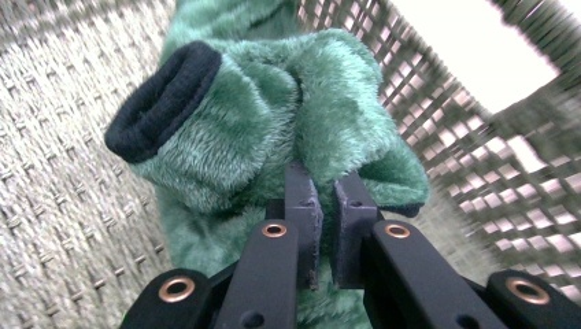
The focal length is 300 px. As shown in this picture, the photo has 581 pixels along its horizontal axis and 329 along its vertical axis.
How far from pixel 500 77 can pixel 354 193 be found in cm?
9.0

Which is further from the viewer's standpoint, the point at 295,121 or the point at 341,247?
the point at 295,121

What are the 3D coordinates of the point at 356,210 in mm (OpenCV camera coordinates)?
(17, 12, 78)

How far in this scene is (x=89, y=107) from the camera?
0.584ft

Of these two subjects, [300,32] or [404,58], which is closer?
[404,58]

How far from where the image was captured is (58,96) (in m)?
0.18

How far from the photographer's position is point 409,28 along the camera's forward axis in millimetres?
148

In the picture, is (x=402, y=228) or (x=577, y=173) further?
(x=577, y=173)

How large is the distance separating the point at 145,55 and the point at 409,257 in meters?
0.20

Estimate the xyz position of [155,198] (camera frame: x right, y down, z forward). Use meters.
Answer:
(-0.077, 0.019, 0.168)

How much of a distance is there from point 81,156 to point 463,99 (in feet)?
0.68

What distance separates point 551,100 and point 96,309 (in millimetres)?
219

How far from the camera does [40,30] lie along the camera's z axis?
188 mm

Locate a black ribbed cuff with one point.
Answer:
(162, 103)

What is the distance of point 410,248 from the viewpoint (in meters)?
0.07

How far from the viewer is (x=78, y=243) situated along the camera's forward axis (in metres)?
0.15

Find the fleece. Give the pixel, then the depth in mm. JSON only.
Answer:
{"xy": [261, 117], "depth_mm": 111}

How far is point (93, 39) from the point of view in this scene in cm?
19.2

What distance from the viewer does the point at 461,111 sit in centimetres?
14.6
